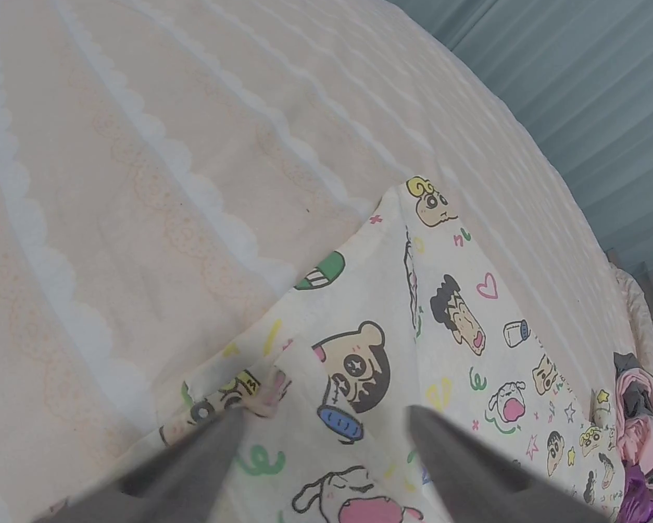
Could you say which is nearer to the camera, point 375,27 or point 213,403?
point 213,403

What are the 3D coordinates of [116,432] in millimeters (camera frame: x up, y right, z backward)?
(-58, -73, -68)

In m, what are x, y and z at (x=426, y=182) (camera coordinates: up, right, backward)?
(0.067, 0.084, -0.219)

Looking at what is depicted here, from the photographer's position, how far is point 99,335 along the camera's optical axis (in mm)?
80

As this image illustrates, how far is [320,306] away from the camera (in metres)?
0.13

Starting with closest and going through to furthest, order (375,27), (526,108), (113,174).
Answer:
(113,174), (375,27), (526,108)

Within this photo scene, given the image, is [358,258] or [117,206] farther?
[358,258]

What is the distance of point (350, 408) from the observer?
0.11 meters

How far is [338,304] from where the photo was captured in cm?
13.5

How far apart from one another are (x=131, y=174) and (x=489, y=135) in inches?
22.22

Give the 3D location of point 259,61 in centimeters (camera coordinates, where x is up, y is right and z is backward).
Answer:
(17.5, -5.8, -20.3)

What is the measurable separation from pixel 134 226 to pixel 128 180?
0.03 meters

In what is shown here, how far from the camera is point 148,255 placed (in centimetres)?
10.2

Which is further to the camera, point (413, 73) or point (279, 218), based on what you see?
point (413, 73)

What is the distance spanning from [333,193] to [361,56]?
0.28 m

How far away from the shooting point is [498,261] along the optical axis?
237 millimetres

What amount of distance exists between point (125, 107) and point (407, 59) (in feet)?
1.62

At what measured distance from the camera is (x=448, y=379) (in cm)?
14.1

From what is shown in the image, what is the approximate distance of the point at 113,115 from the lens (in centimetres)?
12.0

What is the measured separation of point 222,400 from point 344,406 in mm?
52

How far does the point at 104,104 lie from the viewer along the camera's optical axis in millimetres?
119

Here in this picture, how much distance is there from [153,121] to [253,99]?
0.241ft

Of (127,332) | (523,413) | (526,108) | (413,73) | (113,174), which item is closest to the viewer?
(127,332)
